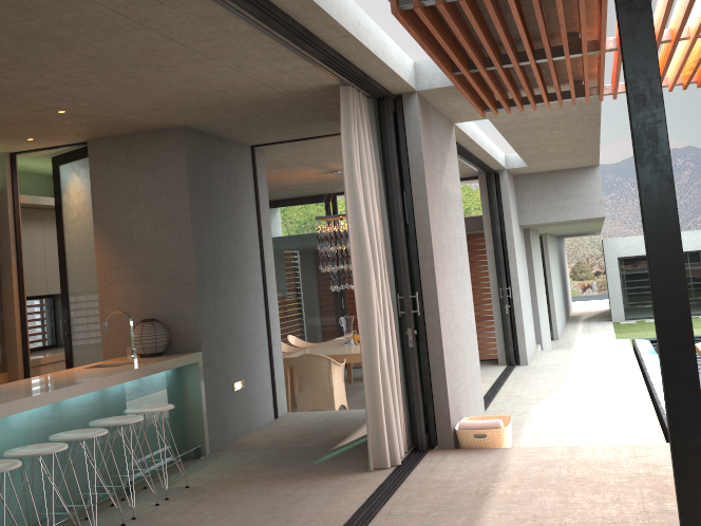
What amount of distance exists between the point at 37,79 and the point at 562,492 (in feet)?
14.2

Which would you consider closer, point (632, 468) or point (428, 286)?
point (632, 468)

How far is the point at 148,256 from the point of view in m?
8.48

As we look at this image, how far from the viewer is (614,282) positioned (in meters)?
32.0

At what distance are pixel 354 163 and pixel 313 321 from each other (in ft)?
34.5

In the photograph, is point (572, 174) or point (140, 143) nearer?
point (140, 143)

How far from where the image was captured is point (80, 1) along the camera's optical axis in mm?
4480

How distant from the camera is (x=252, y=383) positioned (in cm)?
952

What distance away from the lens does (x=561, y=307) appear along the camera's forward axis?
30464 mm

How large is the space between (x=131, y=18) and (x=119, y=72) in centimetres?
125

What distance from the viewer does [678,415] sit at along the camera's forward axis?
356cm

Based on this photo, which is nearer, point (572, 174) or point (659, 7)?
point (659, 7)

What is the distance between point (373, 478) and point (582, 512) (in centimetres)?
169

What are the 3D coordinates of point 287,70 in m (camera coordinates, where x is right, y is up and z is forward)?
(-0.44, 1.37, 6.52)

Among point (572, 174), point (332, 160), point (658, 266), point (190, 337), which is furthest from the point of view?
point (572, 174)

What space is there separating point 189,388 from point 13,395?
8.20ft

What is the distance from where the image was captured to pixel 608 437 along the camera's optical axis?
9.32 meters

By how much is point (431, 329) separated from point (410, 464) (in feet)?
3.73

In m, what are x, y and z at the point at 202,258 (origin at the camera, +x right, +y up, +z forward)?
(-1.37, 0.04, 8.54)

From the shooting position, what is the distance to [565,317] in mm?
32859

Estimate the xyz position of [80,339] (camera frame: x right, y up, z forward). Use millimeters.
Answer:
(-2679, -762, 9189)

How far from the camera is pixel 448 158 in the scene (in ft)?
30.4

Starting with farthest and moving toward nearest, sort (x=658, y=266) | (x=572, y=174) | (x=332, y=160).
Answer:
(x=572, y=174), (x=332, y=160), (x=658, y=266)
